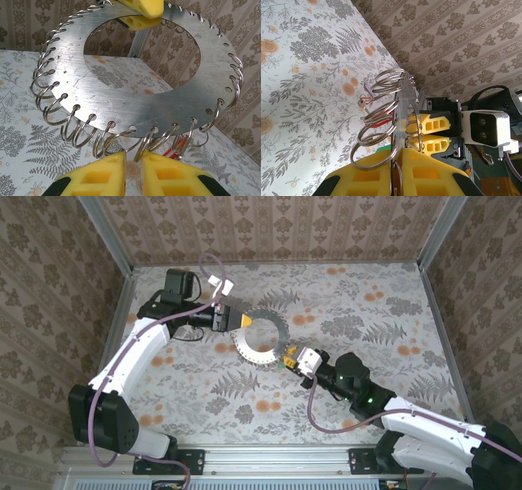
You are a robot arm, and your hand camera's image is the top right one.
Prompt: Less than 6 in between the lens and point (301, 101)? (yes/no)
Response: no

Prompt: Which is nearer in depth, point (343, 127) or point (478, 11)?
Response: point (343, 127)

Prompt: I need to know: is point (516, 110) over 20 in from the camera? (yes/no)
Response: no

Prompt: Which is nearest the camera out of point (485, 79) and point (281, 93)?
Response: point (281, 93)

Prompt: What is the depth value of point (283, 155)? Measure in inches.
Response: 11.0

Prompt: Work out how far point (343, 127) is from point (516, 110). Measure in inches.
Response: 13.9

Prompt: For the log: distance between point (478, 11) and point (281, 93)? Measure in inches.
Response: 27.0

